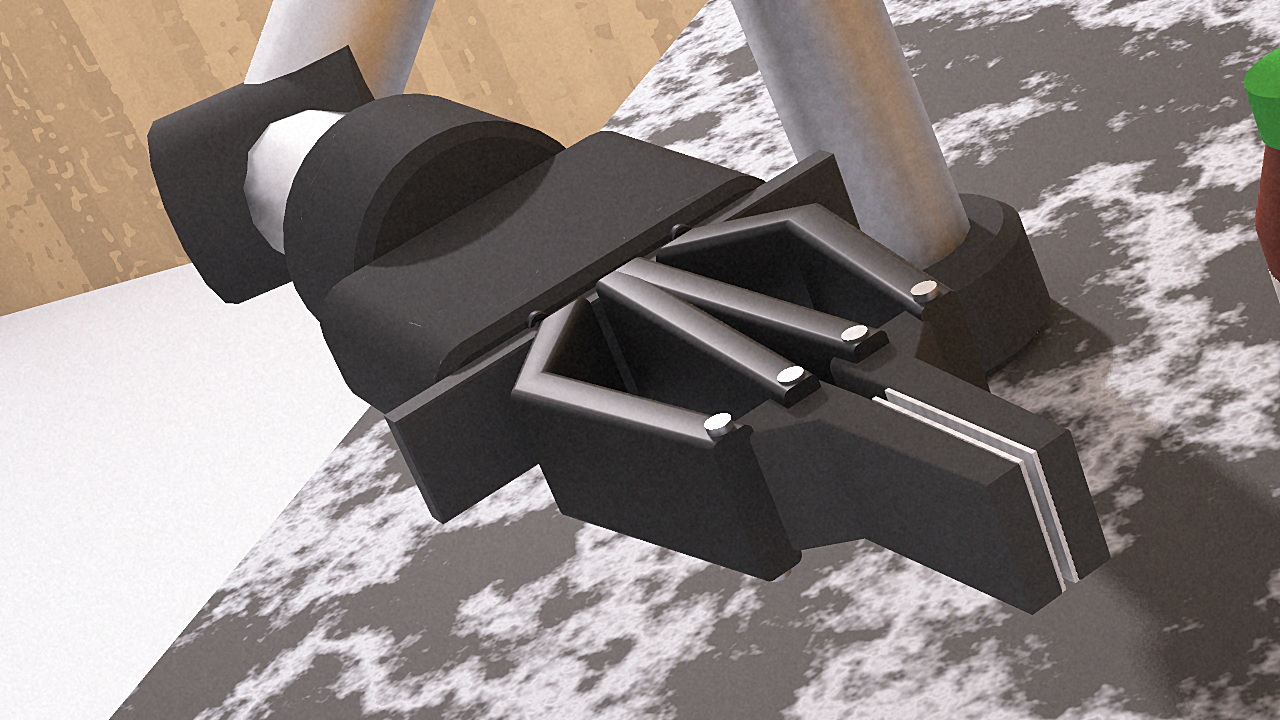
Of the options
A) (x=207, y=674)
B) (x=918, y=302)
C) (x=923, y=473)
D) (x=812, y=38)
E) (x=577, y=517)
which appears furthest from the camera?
(x=207, y=674)

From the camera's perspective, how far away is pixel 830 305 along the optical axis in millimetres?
428

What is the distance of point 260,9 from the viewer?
3.34 metres

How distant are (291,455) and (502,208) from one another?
2.36m

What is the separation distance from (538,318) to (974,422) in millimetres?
113

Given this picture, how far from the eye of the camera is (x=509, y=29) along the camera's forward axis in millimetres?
3246

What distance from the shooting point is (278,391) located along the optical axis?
9.844 ft

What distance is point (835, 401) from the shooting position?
0.37 m

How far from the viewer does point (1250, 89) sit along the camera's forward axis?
496mm

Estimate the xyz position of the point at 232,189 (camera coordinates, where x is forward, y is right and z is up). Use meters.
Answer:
(0.575, -0.101, 0.042)

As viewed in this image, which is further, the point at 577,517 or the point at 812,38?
the point at 812,38

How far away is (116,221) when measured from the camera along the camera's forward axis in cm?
361.2

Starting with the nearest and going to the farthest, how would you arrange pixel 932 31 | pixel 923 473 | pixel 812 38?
pixel 923 473 < pixel 812 38 < pixel 932 31

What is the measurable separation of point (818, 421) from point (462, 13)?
294.1 centimetres

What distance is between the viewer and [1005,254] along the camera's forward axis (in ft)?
2.16

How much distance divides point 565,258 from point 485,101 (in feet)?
9.51

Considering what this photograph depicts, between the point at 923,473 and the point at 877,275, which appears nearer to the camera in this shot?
the point at 923,473

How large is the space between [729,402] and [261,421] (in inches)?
101.80

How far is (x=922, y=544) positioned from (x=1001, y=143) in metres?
0.47

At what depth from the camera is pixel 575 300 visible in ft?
1.42

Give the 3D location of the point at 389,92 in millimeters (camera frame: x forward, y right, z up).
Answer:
(594, -64, 69)

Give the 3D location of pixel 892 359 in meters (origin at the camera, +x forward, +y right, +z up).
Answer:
(0.375, 0.041, 0.000)

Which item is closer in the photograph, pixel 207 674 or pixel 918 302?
pixel 918 302
